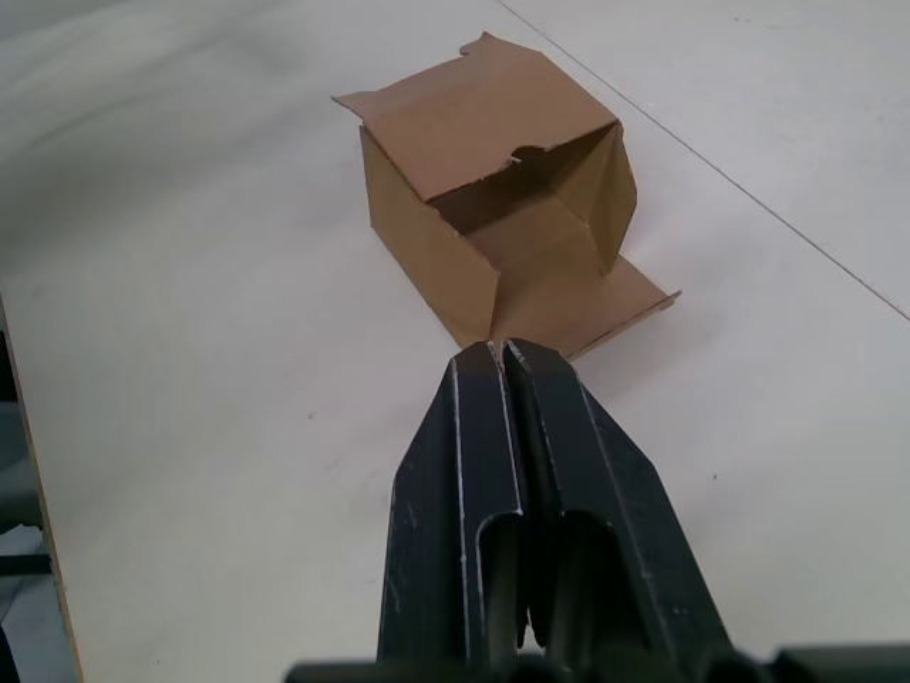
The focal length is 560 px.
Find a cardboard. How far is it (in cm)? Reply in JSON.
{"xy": [514, 134], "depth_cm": 23.9}
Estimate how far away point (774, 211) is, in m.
0.31
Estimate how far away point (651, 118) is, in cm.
35.7
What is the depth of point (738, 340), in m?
0.26
